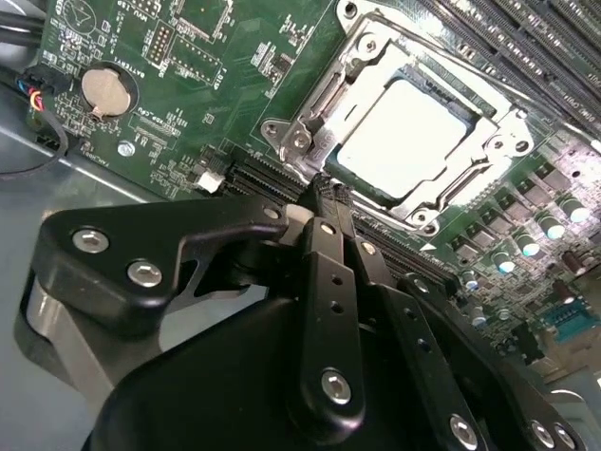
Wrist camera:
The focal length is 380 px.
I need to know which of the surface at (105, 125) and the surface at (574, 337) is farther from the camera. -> the surface at (574, 337)
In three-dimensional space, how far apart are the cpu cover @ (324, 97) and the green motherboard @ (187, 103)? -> roughly 0.059 meters
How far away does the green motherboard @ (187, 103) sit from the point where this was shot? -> roughly 0.160 meters
